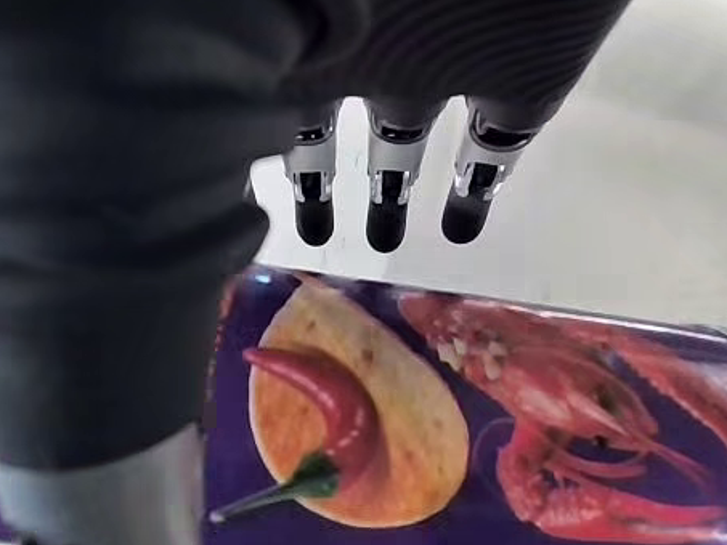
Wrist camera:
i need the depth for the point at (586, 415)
about 4.8 inches
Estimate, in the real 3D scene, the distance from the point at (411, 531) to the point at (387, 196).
about 4.3 inches
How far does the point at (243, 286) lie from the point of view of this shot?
about 4.4 inches
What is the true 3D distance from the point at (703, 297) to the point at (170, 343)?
about 8.5 inches
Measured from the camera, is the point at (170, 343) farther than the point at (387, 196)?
no
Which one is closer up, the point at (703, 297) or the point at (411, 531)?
the point at (411, 531)
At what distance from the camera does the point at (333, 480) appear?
about 4.2 inches
